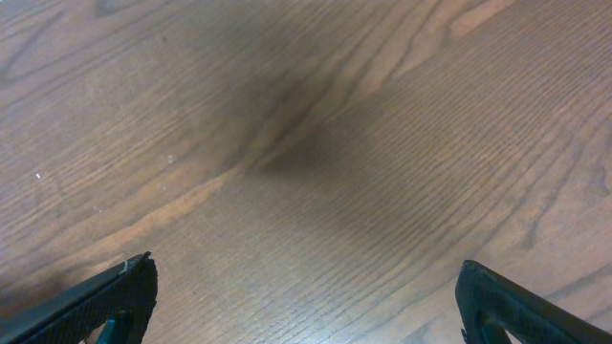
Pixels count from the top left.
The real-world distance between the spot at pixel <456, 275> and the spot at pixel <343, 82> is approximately 19.4 cm.
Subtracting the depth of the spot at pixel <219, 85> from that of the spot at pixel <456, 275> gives -6.3 cm.
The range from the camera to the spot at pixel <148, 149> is 29.9 cm.
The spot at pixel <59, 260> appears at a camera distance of 28.1 cm.
